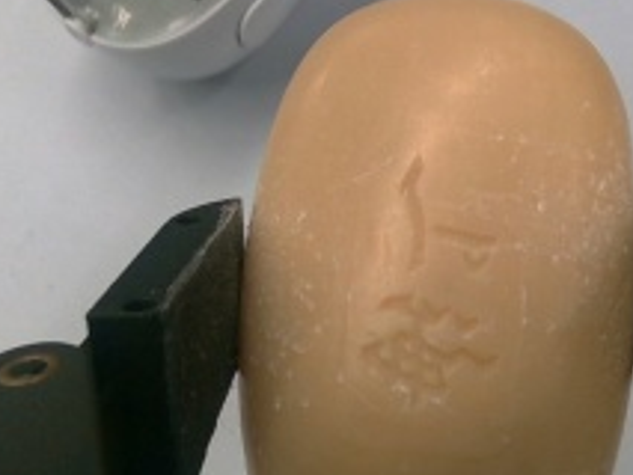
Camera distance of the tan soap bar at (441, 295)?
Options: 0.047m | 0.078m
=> 0.078m
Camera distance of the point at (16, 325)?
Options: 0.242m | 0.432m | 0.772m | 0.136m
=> 0.242m
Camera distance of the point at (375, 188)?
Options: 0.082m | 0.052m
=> 0.082m
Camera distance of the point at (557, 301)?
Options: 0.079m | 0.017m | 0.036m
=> 0.079m
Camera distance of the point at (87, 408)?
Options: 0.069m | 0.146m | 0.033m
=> 0.069m
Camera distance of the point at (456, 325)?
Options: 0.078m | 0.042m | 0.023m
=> 0.078m
